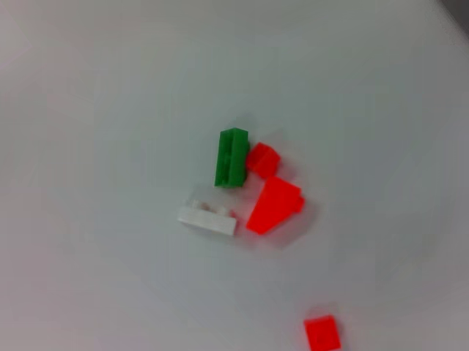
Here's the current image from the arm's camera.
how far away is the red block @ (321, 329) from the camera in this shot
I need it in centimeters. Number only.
24.0
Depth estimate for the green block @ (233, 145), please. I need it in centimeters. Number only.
24.0
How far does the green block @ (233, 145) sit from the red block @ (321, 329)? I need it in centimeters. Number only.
11.0
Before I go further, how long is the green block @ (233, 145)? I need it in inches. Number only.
1.3
